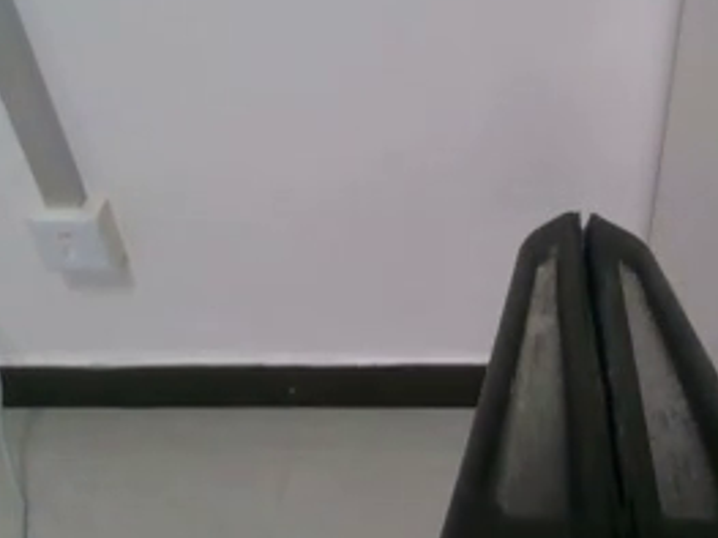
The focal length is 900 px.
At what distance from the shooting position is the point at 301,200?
2.637 feet

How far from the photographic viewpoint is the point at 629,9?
657 millimetres

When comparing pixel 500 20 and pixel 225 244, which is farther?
pixel 225 244

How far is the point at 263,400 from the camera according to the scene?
3.139ft

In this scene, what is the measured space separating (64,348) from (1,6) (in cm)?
36.0

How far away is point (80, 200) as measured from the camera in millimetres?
823

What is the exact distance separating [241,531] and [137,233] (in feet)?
0.97

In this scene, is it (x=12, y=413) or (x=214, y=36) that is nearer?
(x=214, y=36)

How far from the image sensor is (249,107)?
0.75 metres

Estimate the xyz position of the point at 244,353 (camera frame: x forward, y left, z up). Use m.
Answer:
(0.929, 0.112, -0.085)

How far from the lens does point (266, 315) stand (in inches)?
35.20

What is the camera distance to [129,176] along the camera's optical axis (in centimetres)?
80.7

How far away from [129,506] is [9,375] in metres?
0.19

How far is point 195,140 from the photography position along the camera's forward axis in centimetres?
77.7

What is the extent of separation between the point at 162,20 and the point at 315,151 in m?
0.15

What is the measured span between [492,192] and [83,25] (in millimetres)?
346

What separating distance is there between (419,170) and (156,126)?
21.7 centimetres

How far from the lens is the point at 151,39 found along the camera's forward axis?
725 mm

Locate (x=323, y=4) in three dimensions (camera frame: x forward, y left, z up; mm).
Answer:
(689, 25, 199)

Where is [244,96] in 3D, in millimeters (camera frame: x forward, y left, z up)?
(746, 89, 138)

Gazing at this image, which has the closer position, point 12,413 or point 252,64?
point 252,64
